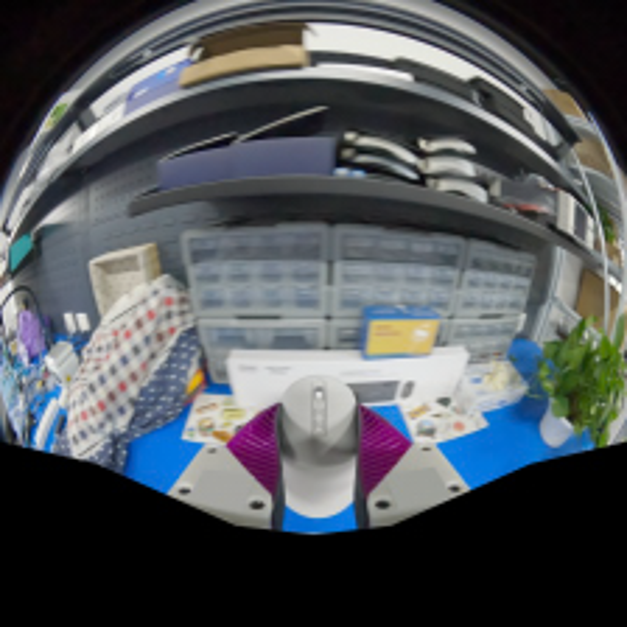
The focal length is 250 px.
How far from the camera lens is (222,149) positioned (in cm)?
29.6

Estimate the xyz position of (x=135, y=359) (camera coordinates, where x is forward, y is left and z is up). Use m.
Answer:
(0.395, 0.365, -0.096)

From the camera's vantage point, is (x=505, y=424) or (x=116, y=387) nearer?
(x=116, y=387)

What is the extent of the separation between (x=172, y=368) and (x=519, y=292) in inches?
34.69

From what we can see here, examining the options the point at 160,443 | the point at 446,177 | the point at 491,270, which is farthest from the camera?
the point at 491,270

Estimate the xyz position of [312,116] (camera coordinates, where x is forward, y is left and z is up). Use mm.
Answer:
(295, 3, 313)

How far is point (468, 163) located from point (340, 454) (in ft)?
1.64

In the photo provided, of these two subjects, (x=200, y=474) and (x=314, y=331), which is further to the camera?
(x=314, y=331)

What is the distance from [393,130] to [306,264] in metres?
0.41

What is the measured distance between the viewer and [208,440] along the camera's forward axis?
0.42m

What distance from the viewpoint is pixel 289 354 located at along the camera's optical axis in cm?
48.7

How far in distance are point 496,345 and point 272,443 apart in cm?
71.3

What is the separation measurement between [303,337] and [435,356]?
28.6cm

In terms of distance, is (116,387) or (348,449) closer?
(348,449)

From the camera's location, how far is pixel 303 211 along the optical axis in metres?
0.55

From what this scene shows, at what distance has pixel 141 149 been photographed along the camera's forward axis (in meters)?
0.43

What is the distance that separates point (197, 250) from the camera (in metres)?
0.42

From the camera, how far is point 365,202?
53.9 cm

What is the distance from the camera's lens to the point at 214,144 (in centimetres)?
31.1

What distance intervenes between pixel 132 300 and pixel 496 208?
738 millimetres

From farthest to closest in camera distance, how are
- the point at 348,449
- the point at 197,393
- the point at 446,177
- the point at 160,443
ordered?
the point at 197,393 > the point at 160,443 > the point at 446,177 > the point at 348,449

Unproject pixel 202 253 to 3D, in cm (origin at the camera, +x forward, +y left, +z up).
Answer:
(43.0, 21.4, 11.5)

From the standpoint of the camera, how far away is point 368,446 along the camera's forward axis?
4.00 inches
